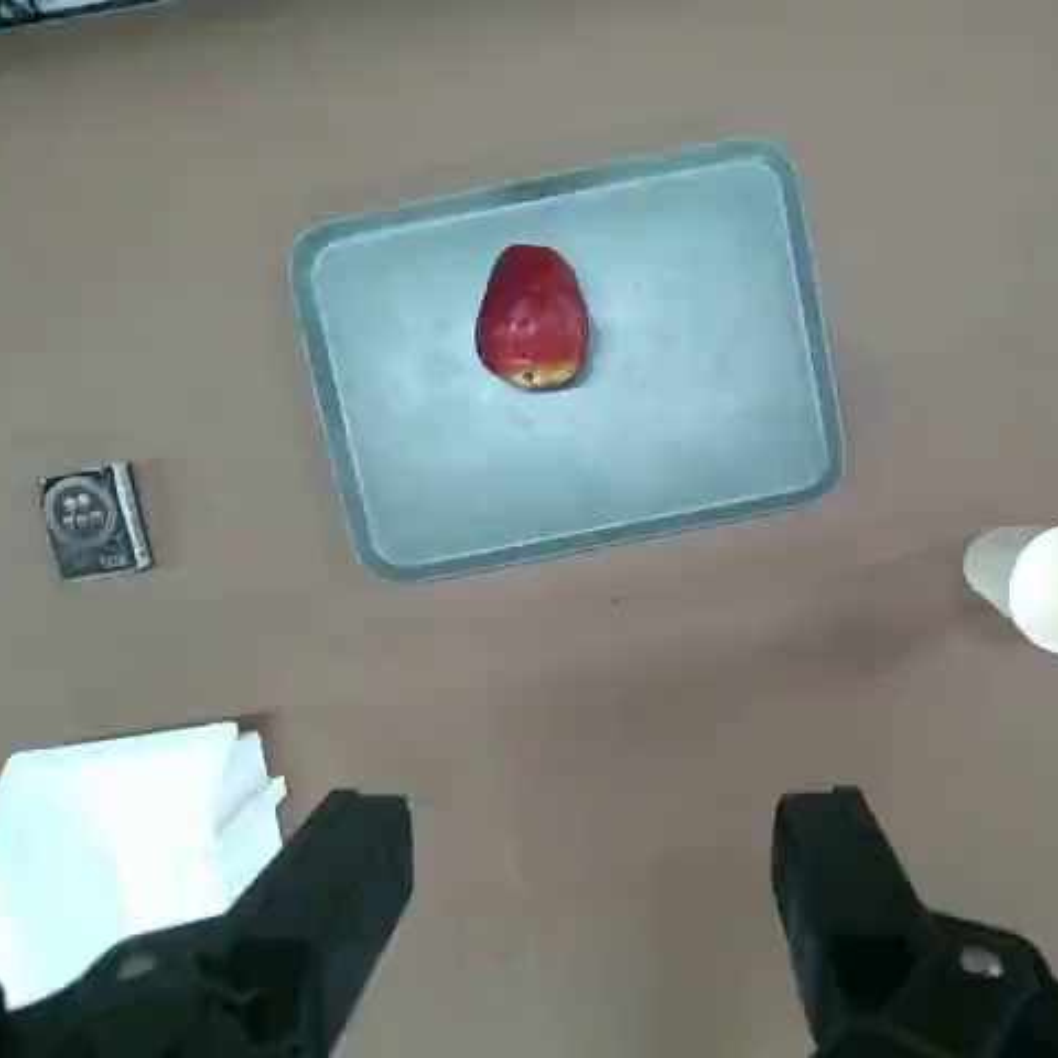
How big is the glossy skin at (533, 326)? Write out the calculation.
Physical size ≈ 8.8 cm
Edges: (533, 245), (533, 389)
Size in the image = 389 − 245 = 144 px
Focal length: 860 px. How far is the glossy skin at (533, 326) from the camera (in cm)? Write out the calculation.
Distance from the camera = focal length × physical size / size in the image = 860 × 8.8 / 144 = 52.6 cm
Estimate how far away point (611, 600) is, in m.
0.614
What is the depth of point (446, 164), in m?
0.576
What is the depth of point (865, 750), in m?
0.630
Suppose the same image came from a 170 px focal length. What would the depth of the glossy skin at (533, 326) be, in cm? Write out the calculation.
Distance from the camera = focal length × physical size / size in the image = 170 × 8.8 / 144 = 10.4 cm
